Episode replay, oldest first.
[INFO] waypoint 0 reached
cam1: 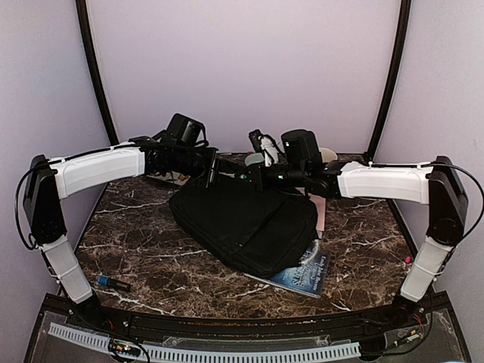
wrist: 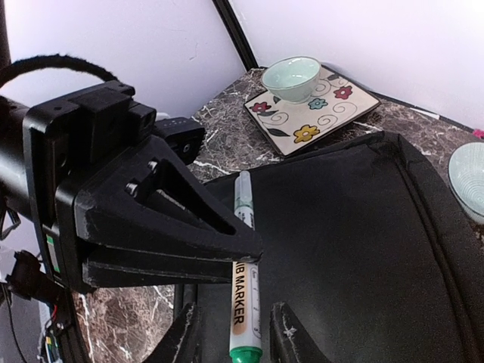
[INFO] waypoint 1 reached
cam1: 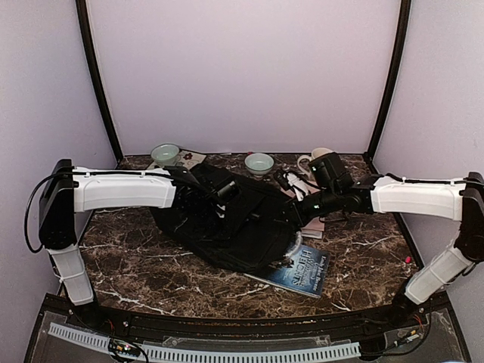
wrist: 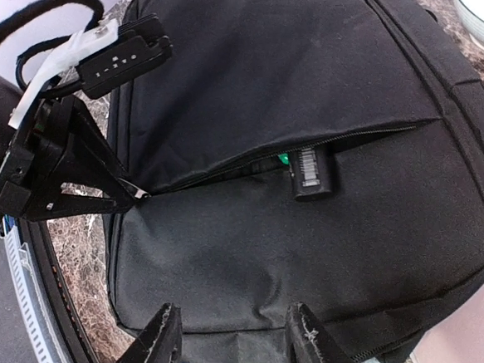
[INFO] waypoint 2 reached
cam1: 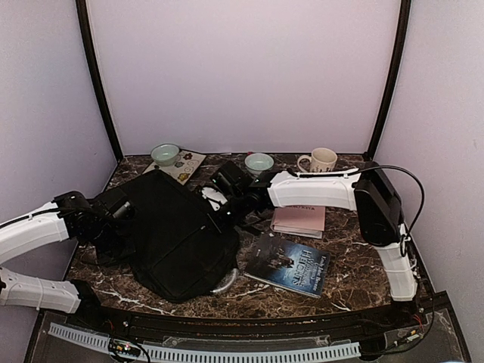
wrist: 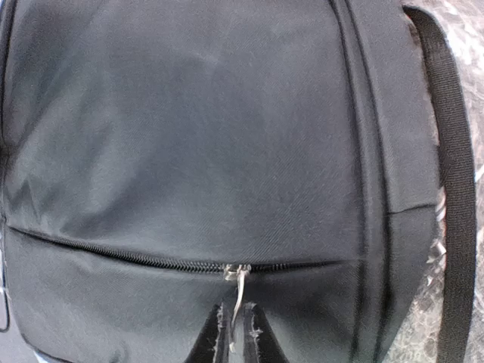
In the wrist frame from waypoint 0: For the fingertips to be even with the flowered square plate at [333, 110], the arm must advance 39.2 cm.
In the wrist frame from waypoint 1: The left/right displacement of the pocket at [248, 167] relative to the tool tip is 1.0 cm to the right.
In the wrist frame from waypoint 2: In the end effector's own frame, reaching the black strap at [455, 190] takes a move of 14.4 cm to the right, 2.8 cm up and 5.1 cm forward.
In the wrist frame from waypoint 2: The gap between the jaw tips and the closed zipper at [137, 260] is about 7.3 cm.
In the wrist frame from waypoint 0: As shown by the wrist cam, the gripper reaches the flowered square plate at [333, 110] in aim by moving up.
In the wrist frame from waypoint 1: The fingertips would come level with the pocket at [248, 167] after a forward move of 11.6 cm.
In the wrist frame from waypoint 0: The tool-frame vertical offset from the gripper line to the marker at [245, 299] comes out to 0.4 cm up.
